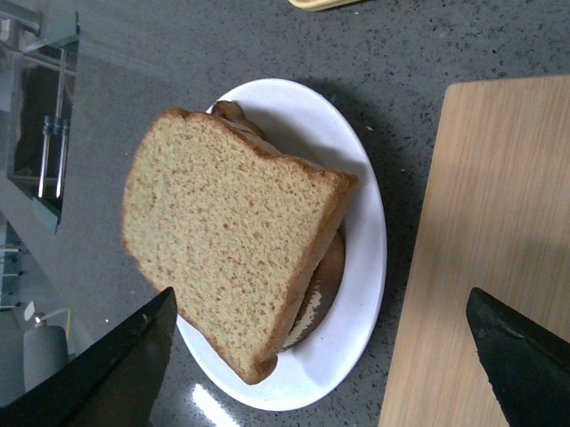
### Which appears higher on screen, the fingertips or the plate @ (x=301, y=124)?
the plate @ (x=301, y=124)

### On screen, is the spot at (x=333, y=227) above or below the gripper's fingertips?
above

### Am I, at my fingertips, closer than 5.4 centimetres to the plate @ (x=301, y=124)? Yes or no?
no

